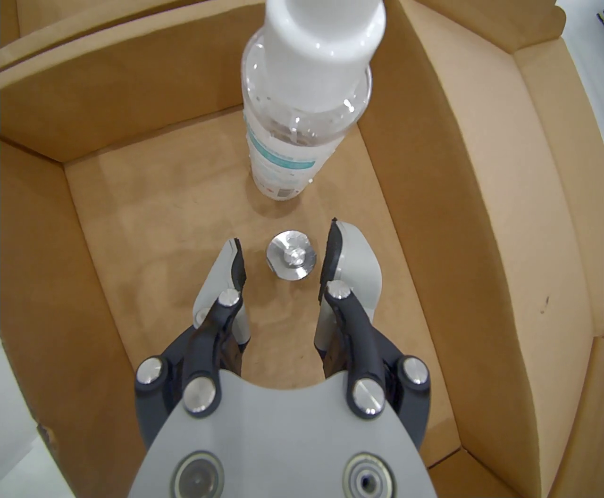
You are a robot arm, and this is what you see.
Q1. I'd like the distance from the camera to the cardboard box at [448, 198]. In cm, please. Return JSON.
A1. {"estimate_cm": 12.1}

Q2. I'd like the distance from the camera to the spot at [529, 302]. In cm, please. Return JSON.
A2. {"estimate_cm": 11.5}

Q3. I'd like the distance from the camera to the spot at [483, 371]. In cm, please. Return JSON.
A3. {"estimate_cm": 13.3}

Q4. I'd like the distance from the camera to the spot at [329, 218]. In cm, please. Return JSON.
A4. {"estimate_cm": 16.3}

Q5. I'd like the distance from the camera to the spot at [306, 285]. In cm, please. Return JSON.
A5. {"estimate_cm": 15.9}

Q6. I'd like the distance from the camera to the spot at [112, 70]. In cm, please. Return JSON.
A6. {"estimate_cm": 9.7}

